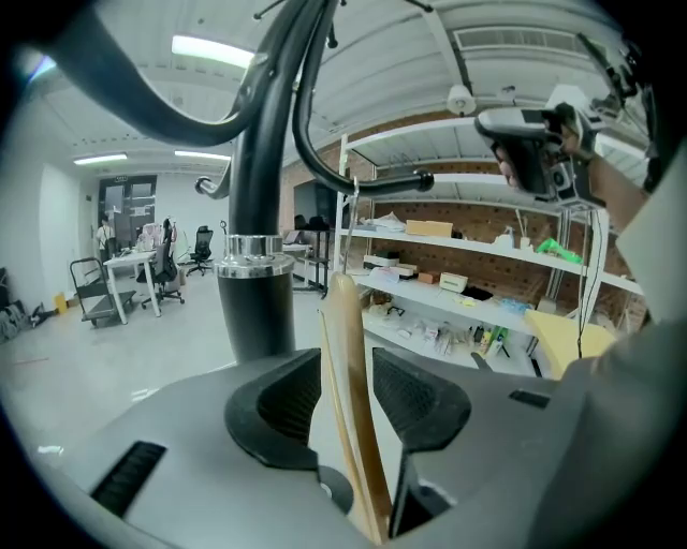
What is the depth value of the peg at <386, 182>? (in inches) 4.6 in
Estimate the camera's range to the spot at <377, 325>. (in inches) 56.8 in
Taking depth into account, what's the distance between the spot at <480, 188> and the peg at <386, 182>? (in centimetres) 125.1 cm
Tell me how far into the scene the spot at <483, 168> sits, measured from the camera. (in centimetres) 107.4 cm
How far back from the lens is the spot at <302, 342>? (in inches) 56.2 in
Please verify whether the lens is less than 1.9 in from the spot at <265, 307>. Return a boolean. False
